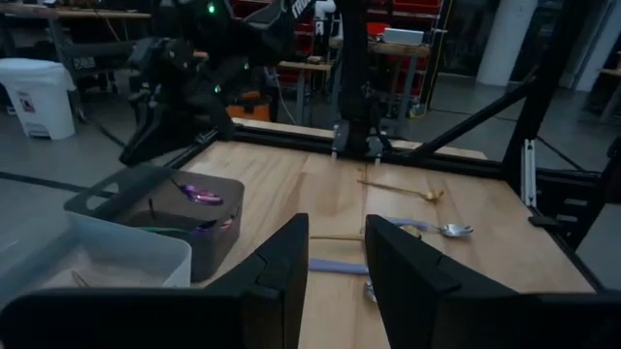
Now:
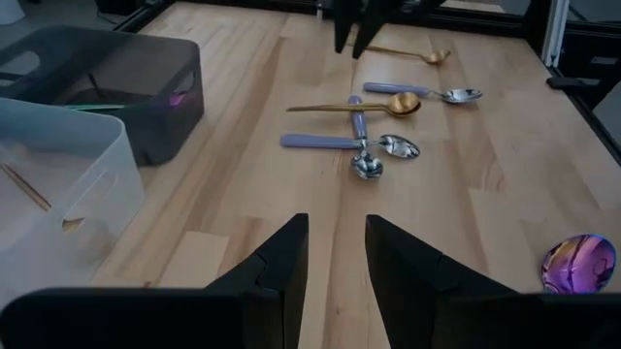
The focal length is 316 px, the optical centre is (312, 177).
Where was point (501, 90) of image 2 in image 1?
[489, 226]
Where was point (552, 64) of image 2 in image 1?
[531, 204]
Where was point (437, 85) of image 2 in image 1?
[434, 220]
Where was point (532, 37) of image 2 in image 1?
[511, 180]
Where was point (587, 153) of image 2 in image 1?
[572, 287]
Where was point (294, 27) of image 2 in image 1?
[313, 164]
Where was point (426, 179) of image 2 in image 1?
hidden
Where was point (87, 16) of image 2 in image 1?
[125, 135]
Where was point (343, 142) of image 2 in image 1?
[356, 268]
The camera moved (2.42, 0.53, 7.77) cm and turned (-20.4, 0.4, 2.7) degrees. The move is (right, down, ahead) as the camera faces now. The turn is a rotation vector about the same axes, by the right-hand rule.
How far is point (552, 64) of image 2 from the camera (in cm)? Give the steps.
In image 1: (531, 204)
Lens distortion: small
Corrected for the turn = (531, 204) rotated by (20.4, -0.4, -2.7) degrees = (535, 79)
Disparity in x = 535 - 552 = -17 px
Pixels from centre = 535 - 312 = 223 px
Depth = (focal length * move right - pixels from centre * move ahead) / disparity = (316 * 2.42 - 223 * 7.77) / (-17) = (764.72 - 1732.71) / (-17) = -967.99 / (-17) = 56.9 cm
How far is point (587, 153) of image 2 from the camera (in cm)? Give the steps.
In image 1: (572, 287)
Lens distortion: small
Corrected for the turn = (572, 287) rotated by (20.4, -0.4, -2.7) degrees = (558, 159)
Disparity in x = 558 - 587 = -29 px
Pixels from centre = 558 - 312 = 246 px
Depth = (focal length * move right - pixels from centre * move ahead) / disparity = (316 * 2.42 - 246 * 7.77) / (-29) = (764.72 - 1911.42) / (-29) = -1146.7 / (-29) = 39.5 cm
